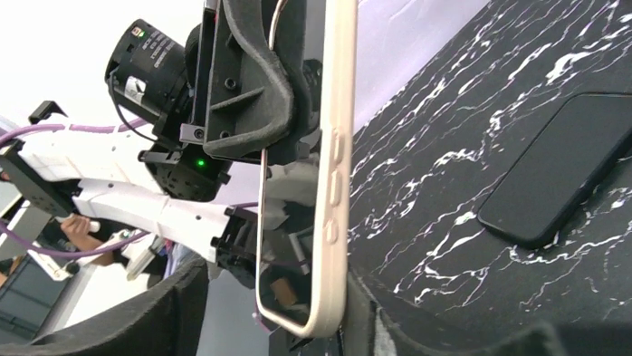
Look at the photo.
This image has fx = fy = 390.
The off-center distance of the phone at (599,122) from the gripper centerline is 10.5 in to the right.
The approach-axis offset between the TCP and the beige case at (338,81) is 1.4 in.
In this image, the beige case at (338,81) sits on the gripper's right.
